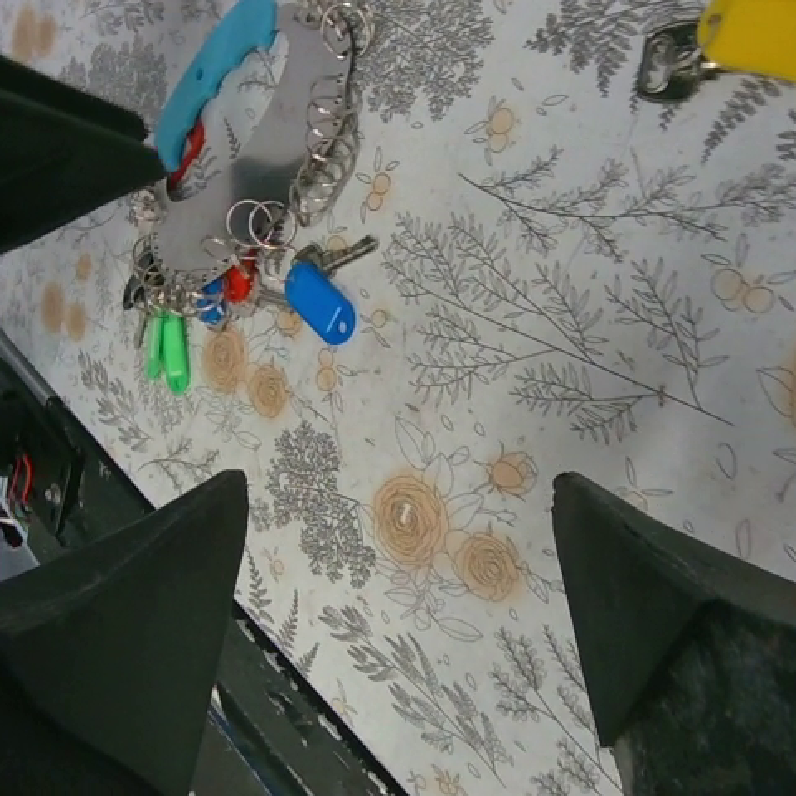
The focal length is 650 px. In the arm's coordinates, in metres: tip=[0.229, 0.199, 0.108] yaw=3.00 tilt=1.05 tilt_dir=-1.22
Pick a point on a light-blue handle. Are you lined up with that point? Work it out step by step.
Light-blue handle: at (242, 32)
Where the gripper would land if lowered straight down: (583, 458)
Gap right in the picture: about -0.181 m
Gap up in the picture: about 0.211 m
Picture right, in the arm's axes = (cos(yaw), sin(yaw)) = (cos(3.00), sin(3.00)) = (-0.990, 0.141)
Picture up, in the arm's axes = (-sin(yaw), cos(yaw)) = (-0.141, -0.990)
Move = gap right * picture right + gap up * picture up = -0.181 * (-0.990, 0.141) + 0.211 * (-0.141, -0.990) = (0.149, -0.234) m
Goal = tip + move = (0.229, 0.199) + (0.149, -0.234) = (0.378, -0.035) m
Distance to move = sqrt(0.149^2 + (-0.234)^2) = 0.277 m
Lined up (within 0.02 m)? 0.277 >= 0.02, so no
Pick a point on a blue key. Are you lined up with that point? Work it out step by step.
Blue key: at (314, 297)
Where the gripper would land if lowered straight down: (583, 458)
Gap right in the picture: about -0.126 m
Gap up in the picture: about 0.068 m
Picture right, in the arm's axes = (cos(yaw), sin(yaw)) = (cos(3.00), sin(3.00)) = (-0.990, 0.141)
Picture up, in the arm's axes = (-sin(yaw), cos(yaw)) = (-0.141, -0.990)
Move = gap right * picture right + gap up * picture up = -0.126 * (-0.990, 0.141) + 0.068 * (-0.141, -0.990) = (0.115, -0.085) m
Goal = tip + move = (0.229, 0.199) + (0.115, -0.085) = (0.344, 0.114) m
Distance to move = sqrt(0.115^2 + (-0.085)^2) = 0.143 m
Lined up (within 0.02 m)? 0.143 >= 0.02, so no
